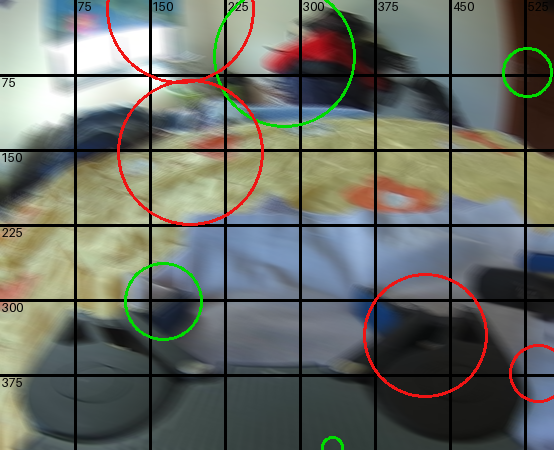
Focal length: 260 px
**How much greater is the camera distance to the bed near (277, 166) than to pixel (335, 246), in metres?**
That's about 0.146 m.

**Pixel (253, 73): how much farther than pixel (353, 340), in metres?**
2.126 m, approximately.

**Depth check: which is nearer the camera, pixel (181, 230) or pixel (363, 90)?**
Pixel (181, 230), it seems.

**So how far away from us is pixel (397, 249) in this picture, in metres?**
That's 0.184 m.

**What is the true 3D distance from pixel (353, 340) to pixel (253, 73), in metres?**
That's roughly 2.691 m.

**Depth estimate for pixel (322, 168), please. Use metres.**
Estimated at 0.331 m.

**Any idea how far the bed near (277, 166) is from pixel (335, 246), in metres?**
I get 0.180 m.

